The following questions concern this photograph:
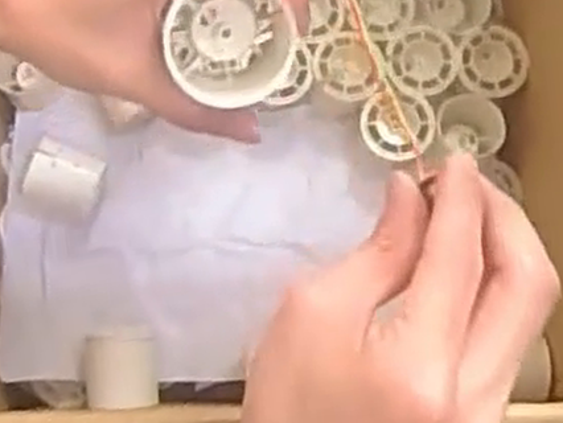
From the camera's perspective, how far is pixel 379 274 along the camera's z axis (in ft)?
1.084

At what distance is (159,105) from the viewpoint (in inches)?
16.01

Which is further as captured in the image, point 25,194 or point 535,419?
point 25,194

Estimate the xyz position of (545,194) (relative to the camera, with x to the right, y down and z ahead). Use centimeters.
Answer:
(22.2, -1.4, 86.1)

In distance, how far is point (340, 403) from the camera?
0.303 metres

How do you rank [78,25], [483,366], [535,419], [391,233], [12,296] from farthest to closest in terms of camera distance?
[12,296] → [535,419] → [78,25] → [391,233] → [483,366]

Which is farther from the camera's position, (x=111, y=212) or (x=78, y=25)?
(x=111, y=212)

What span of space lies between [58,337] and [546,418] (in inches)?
17.07

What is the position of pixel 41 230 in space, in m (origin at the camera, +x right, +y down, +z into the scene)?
(-0.187, 0.015, 0.784)

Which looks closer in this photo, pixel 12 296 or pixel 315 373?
pixel 315 373

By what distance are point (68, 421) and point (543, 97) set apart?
0.570 metres

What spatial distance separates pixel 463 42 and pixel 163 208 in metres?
0.268

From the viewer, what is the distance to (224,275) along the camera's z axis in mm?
791

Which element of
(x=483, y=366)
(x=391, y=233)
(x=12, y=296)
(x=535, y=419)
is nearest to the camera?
(x=483, y=366)

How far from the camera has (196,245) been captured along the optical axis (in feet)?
2.611

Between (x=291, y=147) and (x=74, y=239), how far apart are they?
18.6 centimetres

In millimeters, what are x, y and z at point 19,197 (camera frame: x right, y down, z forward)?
(-206, -11, 787)

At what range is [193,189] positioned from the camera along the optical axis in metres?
0.803

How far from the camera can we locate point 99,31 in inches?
15.57

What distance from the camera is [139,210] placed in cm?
79.7

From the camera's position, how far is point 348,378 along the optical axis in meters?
0.301

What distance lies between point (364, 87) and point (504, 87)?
0.108 metres

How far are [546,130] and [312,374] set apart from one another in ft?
1.989
